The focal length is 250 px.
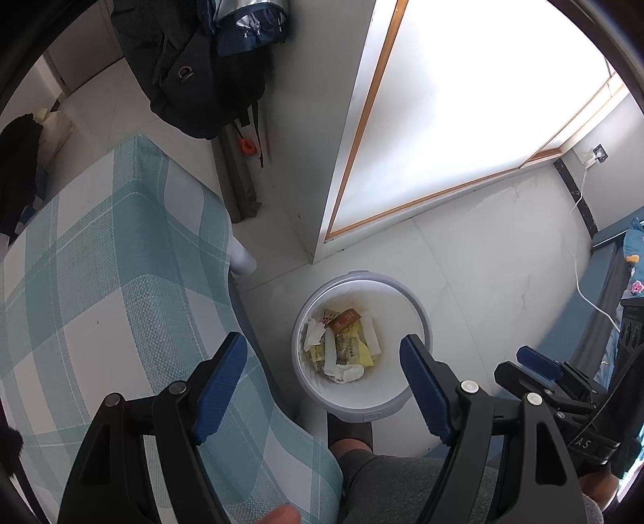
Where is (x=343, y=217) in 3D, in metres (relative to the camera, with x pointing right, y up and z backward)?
(0.036, 0.094, -0.400)

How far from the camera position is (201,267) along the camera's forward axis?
0.24 metres

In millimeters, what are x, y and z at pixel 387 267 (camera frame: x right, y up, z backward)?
(163, 18, -596)

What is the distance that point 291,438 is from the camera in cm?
24.9

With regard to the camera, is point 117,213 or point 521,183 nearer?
point 117,213

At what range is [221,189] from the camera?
1.946ft

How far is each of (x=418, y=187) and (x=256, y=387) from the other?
1.402 feet

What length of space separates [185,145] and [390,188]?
26.44 inches

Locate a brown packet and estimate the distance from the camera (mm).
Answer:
[344, 321], 496 mm

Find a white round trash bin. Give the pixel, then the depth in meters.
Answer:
(419, 323), 0.350 meters

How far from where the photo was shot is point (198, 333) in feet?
0.53

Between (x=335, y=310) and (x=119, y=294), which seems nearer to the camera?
(x=119, y=294)

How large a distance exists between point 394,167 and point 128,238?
0.31 meters

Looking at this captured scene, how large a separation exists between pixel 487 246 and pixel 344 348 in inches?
21.89

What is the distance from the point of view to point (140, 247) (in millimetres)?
128

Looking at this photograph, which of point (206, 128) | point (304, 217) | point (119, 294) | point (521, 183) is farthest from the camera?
point (521, 183)

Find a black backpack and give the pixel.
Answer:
(201, 81)

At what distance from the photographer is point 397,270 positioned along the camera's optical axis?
1.958 ft

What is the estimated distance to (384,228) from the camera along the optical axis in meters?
0.60

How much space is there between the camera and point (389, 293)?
1.225 ft
